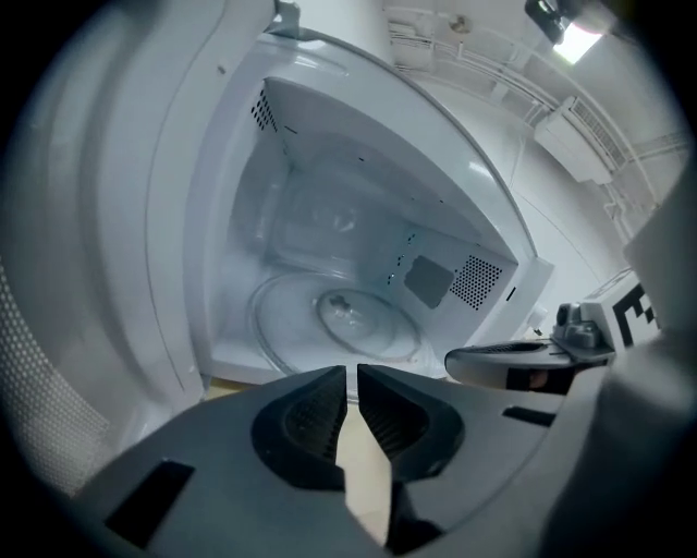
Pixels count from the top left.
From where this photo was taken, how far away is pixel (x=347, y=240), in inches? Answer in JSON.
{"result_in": 14.1}

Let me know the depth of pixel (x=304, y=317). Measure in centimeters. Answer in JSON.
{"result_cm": 19.9}

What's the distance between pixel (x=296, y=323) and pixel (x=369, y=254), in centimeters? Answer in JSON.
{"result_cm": 25.5}

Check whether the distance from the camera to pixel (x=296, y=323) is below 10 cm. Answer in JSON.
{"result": false}

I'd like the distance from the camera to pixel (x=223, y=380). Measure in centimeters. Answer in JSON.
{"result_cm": 11.9}

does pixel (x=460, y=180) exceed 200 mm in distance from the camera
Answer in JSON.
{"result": false}

